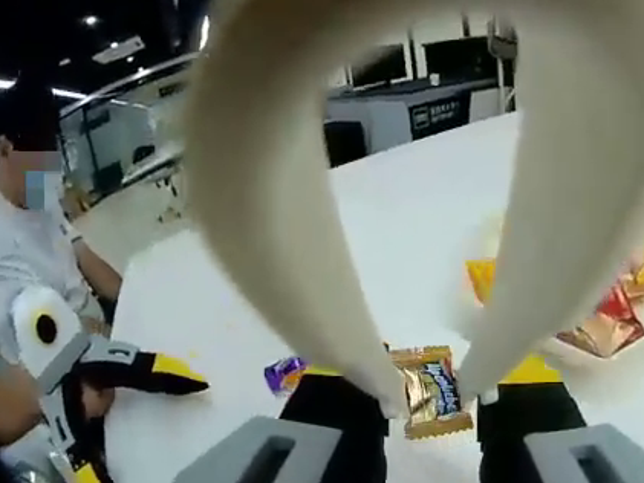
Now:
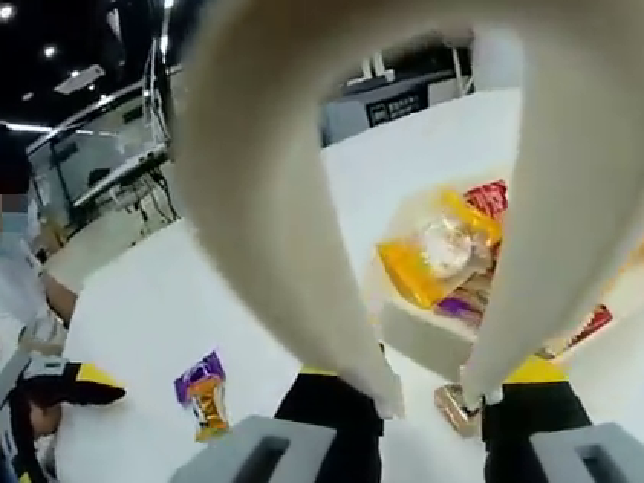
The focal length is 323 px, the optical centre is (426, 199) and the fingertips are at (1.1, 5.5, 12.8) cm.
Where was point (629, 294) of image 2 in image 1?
out of view
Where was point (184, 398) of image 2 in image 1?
[277, 386]
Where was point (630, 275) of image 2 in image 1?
out of view
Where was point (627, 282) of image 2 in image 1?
out of view
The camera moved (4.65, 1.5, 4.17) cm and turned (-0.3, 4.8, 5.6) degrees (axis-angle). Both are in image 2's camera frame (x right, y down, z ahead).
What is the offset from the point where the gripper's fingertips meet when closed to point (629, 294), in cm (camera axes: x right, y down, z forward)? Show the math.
Match in image 1: out of view, so can't triangulate
Depth by eye ≈ 16.3 cm
Right of the camera ≈ 12.4 cm
Down from the camera ≈ 5.8 cm
Offset = (right, down, depth) - fingertips = (12.4, 5.8, 16.3) - (1.1, 5.5, 12.8) = (11.3, 0.3, 3.5) cm
Between the fingers? no
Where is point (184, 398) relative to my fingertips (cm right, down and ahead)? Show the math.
Match in image 1: (277, 386)
Lens distortion: too large to triangulate
Depth by eye ≈ 13.4 cm
Right of the camera ≈ -15.7 cm
Down from the camera ≈ 12.9 cm
Offset = (right, down, depth) - fingertips = (-15.7, 12.9, 13.4) - (1.1, 5.5, 12.8) = (-16.8, 7.4, 0.6) cm
Between the fingers? no
